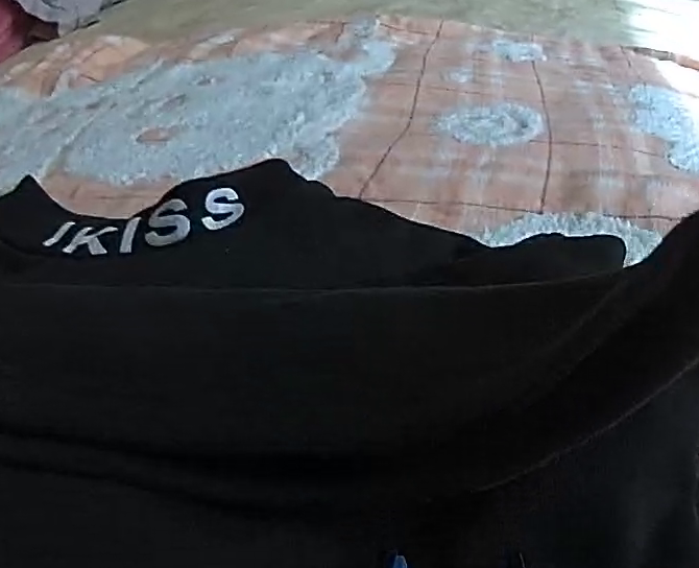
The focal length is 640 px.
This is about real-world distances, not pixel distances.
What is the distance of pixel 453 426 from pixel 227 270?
0.125 metres

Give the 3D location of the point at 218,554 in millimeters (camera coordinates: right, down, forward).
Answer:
(-31, 59, 133)

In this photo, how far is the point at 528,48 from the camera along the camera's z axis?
488 mm

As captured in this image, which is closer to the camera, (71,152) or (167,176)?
(167,176)

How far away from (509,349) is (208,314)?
0.081 metres

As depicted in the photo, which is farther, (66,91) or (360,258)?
(66,91)

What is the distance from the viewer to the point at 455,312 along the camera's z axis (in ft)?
0.511

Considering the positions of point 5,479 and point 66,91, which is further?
point 66,91

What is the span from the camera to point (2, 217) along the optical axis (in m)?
0.274

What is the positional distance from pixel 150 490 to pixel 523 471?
0.294 feet

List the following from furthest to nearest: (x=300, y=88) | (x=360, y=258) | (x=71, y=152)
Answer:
(x=300, y=88), (x=71, y=152), (x=360, y=258)

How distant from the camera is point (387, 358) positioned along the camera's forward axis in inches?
5.95

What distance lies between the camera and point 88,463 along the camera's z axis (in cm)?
15.2

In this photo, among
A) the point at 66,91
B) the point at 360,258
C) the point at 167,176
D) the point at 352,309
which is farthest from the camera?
the point at 66,91

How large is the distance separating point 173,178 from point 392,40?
0.255m

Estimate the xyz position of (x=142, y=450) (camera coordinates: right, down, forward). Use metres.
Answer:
(-0.053, 0.039, 0.152)

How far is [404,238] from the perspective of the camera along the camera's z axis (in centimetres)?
24.0

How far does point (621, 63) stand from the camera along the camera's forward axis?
464 millimetres

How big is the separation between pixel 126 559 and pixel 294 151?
0.245 metres

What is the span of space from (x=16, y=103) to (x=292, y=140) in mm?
303

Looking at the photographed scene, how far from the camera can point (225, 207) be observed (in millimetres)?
259

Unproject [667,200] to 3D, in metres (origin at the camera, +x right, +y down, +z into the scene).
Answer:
(0.146, -0.044, 0.275)

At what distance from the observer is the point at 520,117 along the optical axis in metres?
0.364
